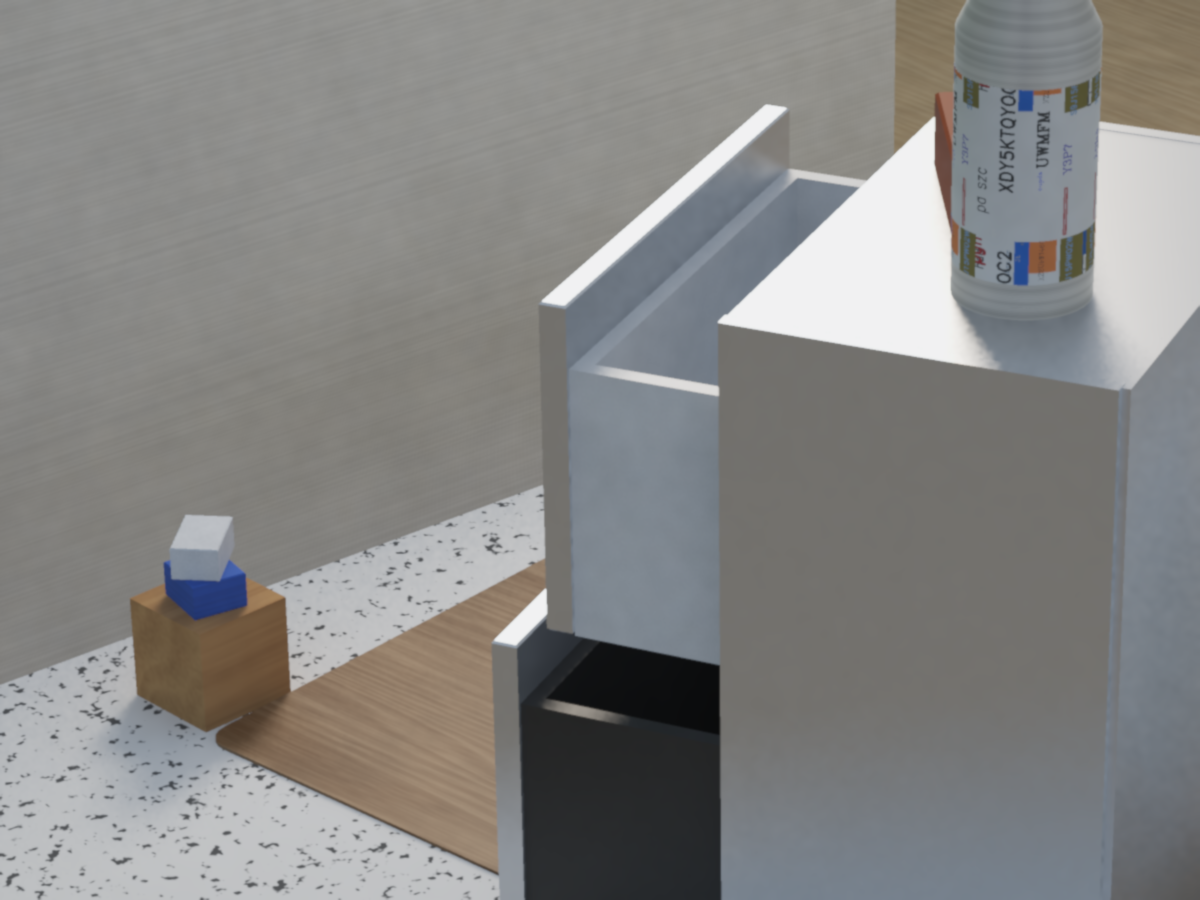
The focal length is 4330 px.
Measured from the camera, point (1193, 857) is 1.85 meters away.
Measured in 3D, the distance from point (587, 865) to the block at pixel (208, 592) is 0.30 meters.
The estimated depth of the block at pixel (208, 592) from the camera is 2.07 meters.
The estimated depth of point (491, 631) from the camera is 2.17 meters.
